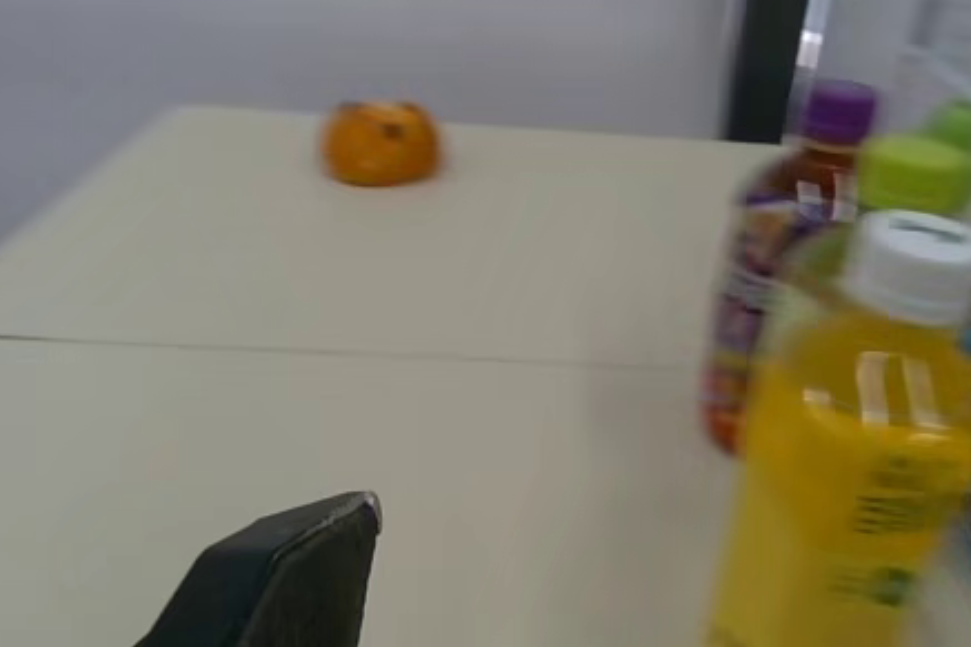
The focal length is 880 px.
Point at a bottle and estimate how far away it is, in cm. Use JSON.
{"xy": [863, 414], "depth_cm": 20.1}
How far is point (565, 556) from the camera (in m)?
0.314
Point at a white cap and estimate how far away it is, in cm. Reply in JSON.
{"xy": [912, 270], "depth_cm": 19.2}
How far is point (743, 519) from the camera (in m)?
0.235
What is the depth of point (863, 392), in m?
0.202
